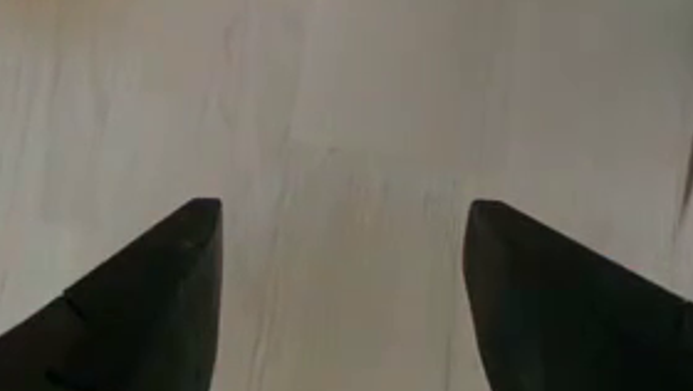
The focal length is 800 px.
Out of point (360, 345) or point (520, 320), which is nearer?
point (520, 320)

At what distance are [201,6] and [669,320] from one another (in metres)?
0.158

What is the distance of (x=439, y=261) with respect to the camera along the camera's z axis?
0.210 meters

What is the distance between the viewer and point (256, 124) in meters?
0.209

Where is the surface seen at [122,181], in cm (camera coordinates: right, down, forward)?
(-5.9, -0.4, 20.6)

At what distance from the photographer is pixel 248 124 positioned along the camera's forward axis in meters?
0.209

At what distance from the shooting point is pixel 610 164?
0.696 ft

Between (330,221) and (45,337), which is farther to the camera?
(330,221)

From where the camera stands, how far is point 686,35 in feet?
0.689

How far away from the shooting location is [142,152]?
20.7 cm

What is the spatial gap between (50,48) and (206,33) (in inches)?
1.64

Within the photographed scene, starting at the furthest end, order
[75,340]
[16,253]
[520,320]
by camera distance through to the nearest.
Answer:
[16,253], [520,320], [75,340]

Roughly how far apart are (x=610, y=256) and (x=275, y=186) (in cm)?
8.6

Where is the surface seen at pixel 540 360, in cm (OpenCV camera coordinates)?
(2.0, 1.7, 8.9)

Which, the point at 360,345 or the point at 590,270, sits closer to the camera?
the point at 590,270

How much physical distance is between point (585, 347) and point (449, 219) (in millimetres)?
132

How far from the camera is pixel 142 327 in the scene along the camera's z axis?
0.233 feet

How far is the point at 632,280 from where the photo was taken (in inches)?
3.35

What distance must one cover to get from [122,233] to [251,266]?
3.4 cm

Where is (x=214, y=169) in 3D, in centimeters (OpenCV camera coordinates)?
(-3.5, -0.7, 20.8)

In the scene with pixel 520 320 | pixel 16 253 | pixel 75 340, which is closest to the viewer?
pixel 75 340

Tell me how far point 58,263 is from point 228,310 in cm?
4.6

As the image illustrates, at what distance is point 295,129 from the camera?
0.210 metres
